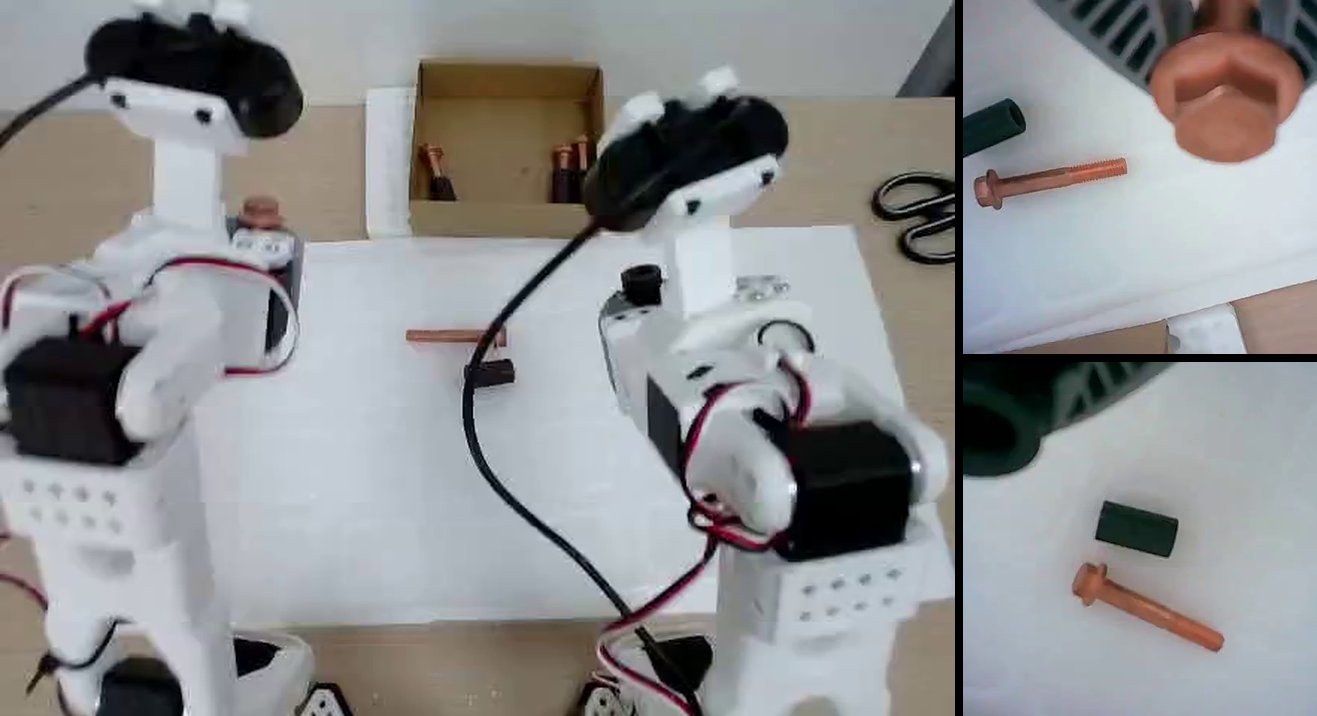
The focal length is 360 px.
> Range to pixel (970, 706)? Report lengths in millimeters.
304 mm
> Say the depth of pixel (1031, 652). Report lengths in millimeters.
320 mm
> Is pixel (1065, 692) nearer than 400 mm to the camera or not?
yes
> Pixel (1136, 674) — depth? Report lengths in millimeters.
319 mm
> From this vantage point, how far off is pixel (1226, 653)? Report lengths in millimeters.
327 mm
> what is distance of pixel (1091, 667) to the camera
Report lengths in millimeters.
319 mm
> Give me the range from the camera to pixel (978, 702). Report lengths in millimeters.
305 mm
